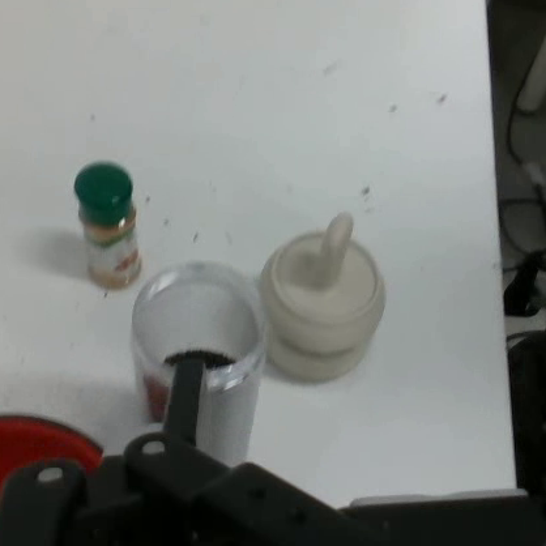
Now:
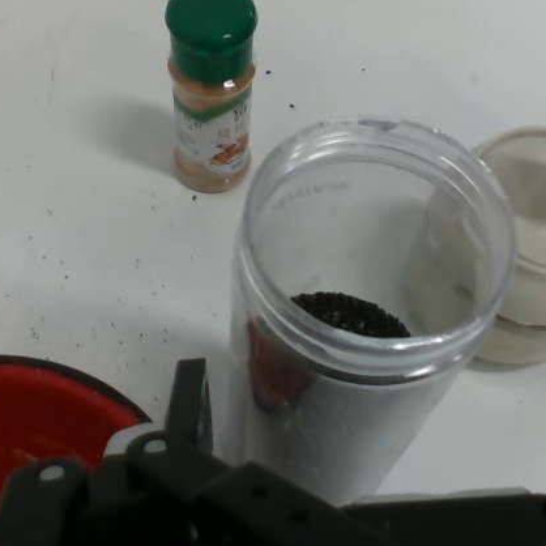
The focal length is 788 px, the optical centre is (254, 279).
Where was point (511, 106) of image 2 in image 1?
[314, 205]
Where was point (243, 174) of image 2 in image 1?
[136, 276]
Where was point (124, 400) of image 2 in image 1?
[81, 434]
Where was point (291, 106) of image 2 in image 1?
[166, 222]
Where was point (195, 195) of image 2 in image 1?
[106, 292]
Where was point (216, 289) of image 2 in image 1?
[127, 355]
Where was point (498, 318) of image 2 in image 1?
[304, 350]
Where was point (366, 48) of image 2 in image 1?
[213, 175]
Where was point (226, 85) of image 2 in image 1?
[119, 224]
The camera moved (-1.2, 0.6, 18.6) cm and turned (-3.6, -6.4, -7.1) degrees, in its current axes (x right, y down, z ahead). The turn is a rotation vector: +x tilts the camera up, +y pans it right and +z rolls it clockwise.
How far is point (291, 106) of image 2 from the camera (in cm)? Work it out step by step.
Match in image 1: (166, 222)
Lens distortion: small
Without the rotation = (166, 222) rotated by (3.6, 6.4, 7.1) degrees = (265, 167)
Disparity in y = 167 − 106 = 61 px
Pixels from centre = 167 − 279 = -112 px
Depth = (focal length × move down − pixels from centre × move ahead) ÷ disparity = (788 × 0.6 − (-112) × 18.6) ÷ 61 = (472.8 − (-2083.2)) ÷ 61 = 2556 ÷ 61 = 41.9 cm
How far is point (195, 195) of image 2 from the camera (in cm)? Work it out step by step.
Match in image 1: (106, 292)
Lens distortion: small
Without the rotation = (106, 292) rotated by (3.6, 6.4, 7.1) degrees = (198, 230)
Disparity in y = 230 − 195 = 35 px
Pixels from centre = 230 − 279 = -49 px
Depth = (focal length × move down − pixels from centre × move ahead) ÷ disparity = (788 × 0.6 − (-49) × 18.6) ÷ 35 = (472.8 − (-911.4)) ÷ 35 = 1384.2 ÷ 35 = 39.5 cm
